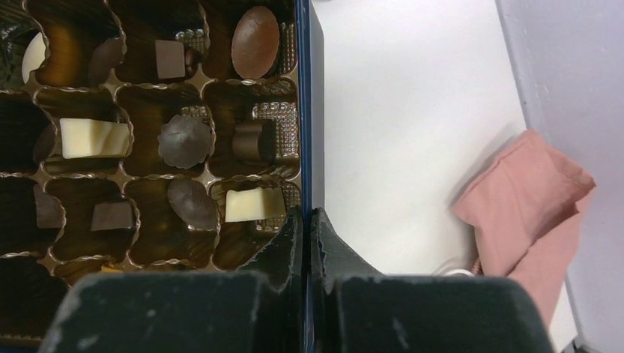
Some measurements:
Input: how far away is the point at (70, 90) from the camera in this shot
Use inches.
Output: 6.2 inches.
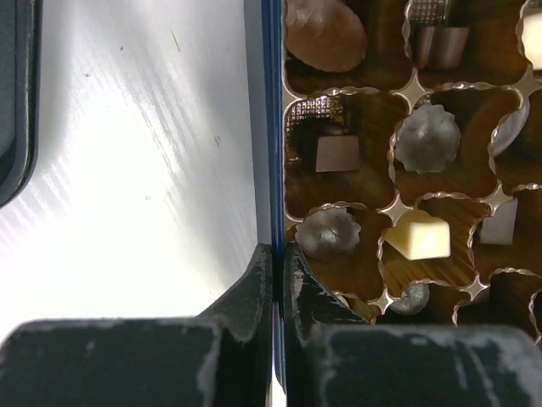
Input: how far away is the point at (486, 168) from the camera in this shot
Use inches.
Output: 5.7 inches.
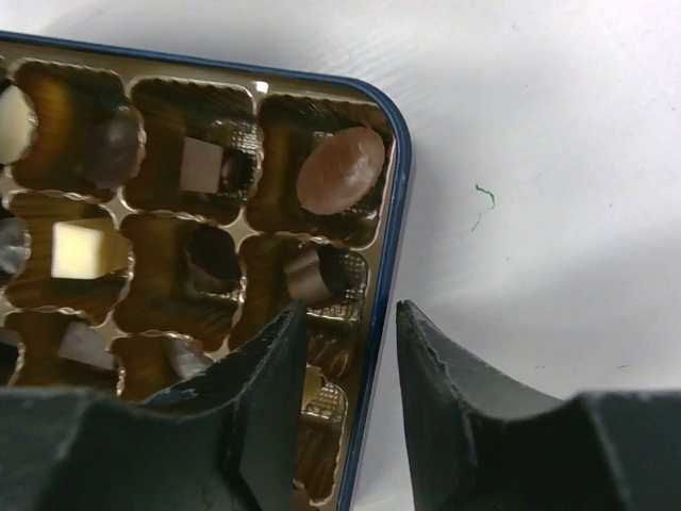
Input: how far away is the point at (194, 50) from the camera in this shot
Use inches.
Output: 7.6 inches.
